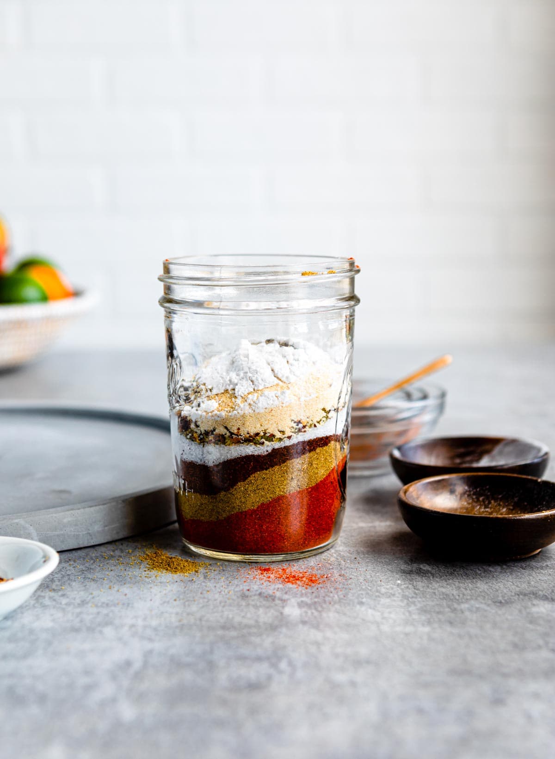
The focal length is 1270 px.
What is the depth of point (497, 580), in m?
0.507
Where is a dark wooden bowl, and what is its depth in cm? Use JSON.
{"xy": [468, 457], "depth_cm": 62.0}
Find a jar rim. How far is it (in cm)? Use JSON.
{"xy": [256, 267], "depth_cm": 52.5}
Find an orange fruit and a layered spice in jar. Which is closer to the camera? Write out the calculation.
Orange fruit: at (46, 278), depth ≈ 94.3 cm
Layered spice in jar: at (260, 401), depth ≈ 50.9 cm
Compare the depths: 50.9 < 94.3
Closer: layered spice in jar
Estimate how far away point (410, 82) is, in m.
1.215
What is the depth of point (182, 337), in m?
0.534
